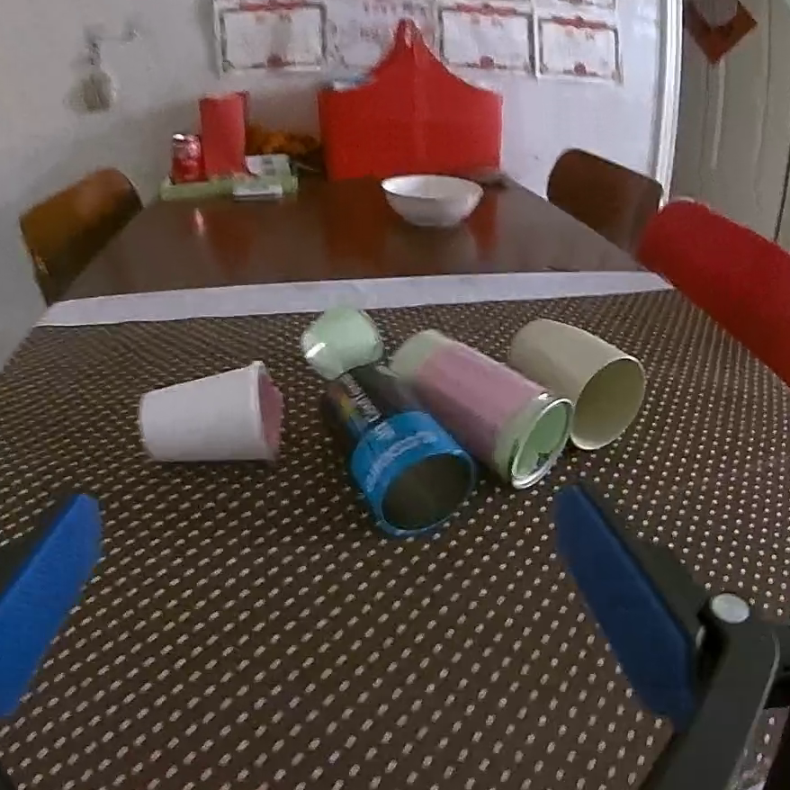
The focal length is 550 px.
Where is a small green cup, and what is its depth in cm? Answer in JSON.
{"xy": [341, 342], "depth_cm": 47.7}
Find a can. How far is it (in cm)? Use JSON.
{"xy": [186, 155], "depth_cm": 120.1}
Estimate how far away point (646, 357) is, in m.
0.506
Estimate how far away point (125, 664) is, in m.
0.250
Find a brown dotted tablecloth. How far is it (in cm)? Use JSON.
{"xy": [285, 632], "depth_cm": 27.3}
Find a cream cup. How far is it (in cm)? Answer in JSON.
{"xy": [582, 384], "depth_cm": 36.6}
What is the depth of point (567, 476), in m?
0.369
